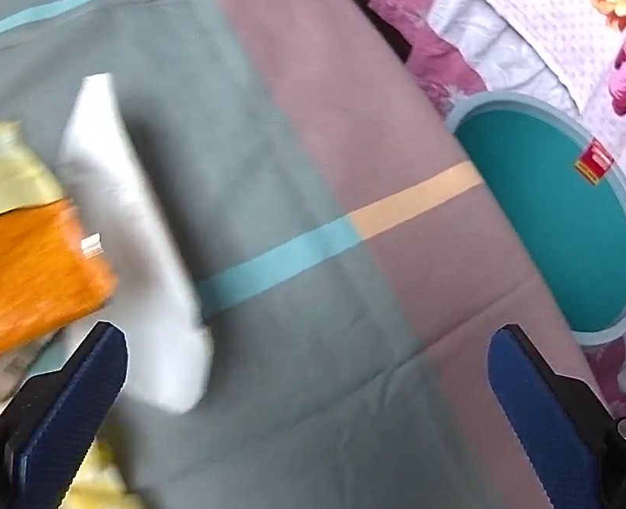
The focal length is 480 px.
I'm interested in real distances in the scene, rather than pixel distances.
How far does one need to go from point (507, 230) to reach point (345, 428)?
143mm

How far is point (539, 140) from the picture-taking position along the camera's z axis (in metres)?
0.426

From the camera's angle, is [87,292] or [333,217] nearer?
[87,292]

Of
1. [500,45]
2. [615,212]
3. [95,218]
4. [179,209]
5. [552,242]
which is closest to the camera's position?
[95,218]

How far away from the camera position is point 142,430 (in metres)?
0.169

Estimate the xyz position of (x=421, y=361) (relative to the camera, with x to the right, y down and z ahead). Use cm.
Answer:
(4.9, 4.9, 20.9)

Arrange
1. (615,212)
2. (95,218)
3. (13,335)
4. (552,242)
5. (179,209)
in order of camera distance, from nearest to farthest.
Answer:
(13,335) → (95,218) → (179,209) → (615,212) → (552,242)

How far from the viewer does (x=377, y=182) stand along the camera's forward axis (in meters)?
0.241

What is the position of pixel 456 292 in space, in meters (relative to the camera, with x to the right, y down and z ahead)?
(0.071, 0.019, 0.228)

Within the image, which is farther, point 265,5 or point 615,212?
point 615,212

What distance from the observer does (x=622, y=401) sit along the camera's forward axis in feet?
1.739

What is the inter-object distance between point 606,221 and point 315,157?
341mm

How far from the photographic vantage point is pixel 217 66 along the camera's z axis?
24.5 cm

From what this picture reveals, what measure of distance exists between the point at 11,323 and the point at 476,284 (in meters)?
0.207

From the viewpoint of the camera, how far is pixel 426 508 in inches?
7.20

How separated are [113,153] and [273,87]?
0.105 metres

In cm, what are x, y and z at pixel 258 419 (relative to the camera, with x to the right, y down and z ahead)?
(-2.1, 6.7, 18.2)

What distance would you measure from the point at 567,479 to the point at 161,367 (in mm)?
141

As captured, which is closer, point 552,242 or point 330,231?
point 330,231

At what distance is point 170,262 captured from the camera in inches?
6.61

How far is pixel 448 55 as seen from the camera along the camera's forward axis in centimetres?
61.8

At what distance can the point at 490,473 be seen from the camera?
0.195 m

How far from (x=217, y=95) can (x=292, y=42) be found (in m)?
0.065
